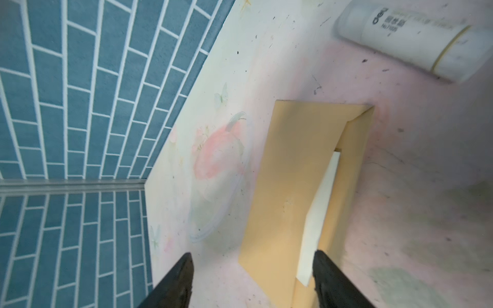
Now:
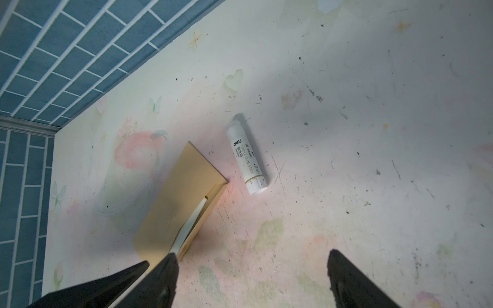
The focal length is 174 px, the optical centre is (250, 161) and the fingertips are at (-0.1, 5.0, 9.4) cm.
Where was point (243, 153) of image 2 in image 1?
[403, 18]
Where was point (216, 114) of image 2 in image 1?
[307, 39]
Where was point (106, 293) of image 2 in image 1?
out of view
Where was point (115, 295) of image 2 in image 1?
out of view
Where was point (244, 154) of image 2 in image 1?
[409, 17]
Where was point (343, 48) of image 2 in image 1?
out of view
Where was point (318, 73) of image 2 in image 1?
out of view
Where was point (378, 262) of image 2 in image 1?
out of view
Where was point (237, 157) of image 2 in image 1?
[394, 33]
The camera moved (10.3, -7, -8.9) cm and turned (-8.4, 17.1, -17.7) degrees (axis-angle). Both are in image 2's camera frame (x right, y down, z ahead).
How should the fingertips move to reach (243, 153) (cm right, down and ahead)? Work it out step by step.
In image 1: (403, 18)
Lens distortion: small
With the camera's turn undone = (403, 18) rotated by (8.4, -17.1, 17.7) degrees = (372, 51)
Disparity in x = 372 - 243 = 129 px
Pixels from centre = 372 - 250 = 122 px
Depth = (focal length * move right - pixels from centre * move ahead) / disparity = (174 * 10.3 - 122 * (-8.9)) / 129 = (1792.2 - (-1085.8)) / 129 = 2878 / 129 = 22.3 cm
Right of the camera ≈ -1.0 cm
Down from the camera ≈ -0.9 cm
From the fingertips = (right, down, depth) - fingertips = (-1.0, -0.9, 22.3) - (-0.1, 5.0, 9.4) = (-0.9, -5.9, 12.9) cm
If I closed now, would that point be between the fingertips? no
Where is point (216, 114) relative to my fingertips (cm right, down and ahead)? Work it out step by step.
In image 1: (307, 39)
Lens distortion: small
With the camera's turn undone = (307, 39) rotated by (8.4, -17.1, 17.7) degrees = (295, 27)
Disparity in y = 27 - 114 = -87 px
Pixels from centre = 27 - 161 = -134 px
Depth = (focal length * move down - pixels from centre * move ahead) / disparity = (174 * (-7) - (-134) * (-8.9)) / (-87) = (-1218 - 1192.6) / (-87) = -2410.6 / (-87) = 27.7 cm
Right of the camera ≈ -5.4 cm
Down from the camera ≈ -7.0 cm
From the fingertips = (right, down, depth) - fingertips = (-5.4, -7.0, 27.7) - (-0.1, 5.0, 9.4) = (-5.3, -12.0, 18.3) cm
If I closed now, would that point be between the fingertips? no
